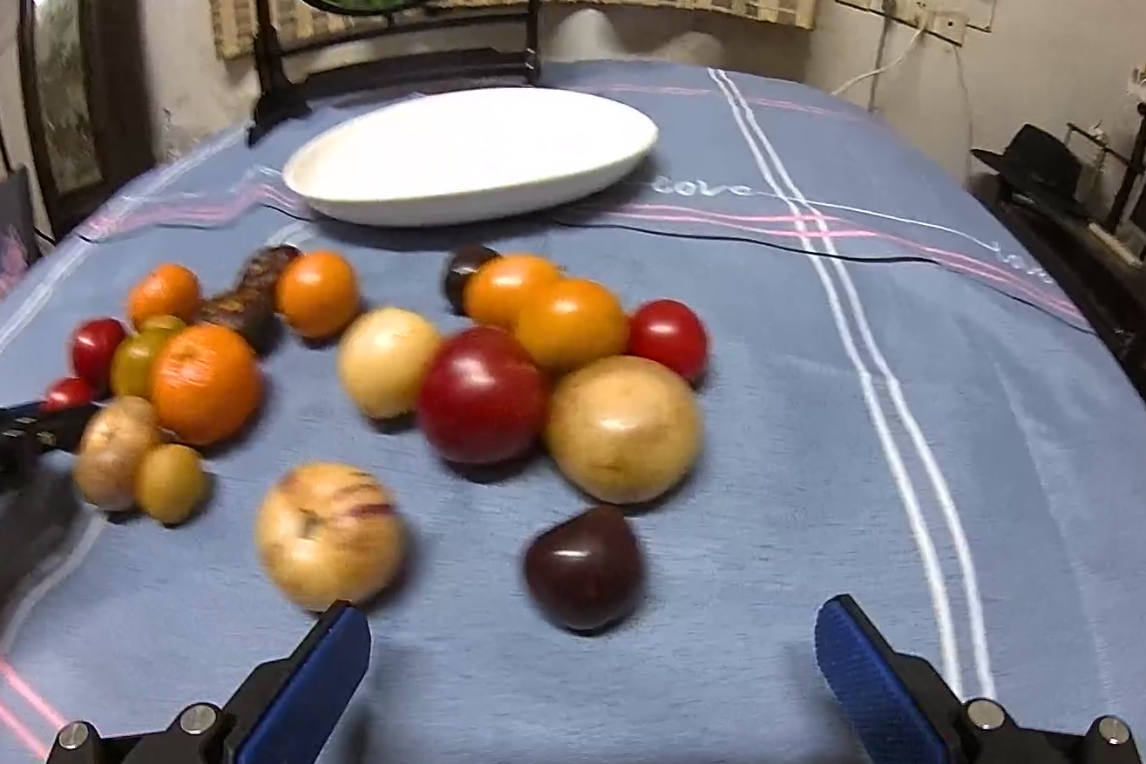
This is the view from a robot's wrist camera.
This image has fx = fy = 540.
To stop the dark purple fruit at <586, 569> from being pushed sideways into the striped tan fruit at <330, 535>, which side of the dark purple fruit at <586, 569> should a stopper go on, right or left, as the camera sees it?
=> left
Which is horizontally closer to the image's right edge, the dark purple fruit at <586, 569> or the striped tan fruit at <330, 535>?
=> the dark purple fruit
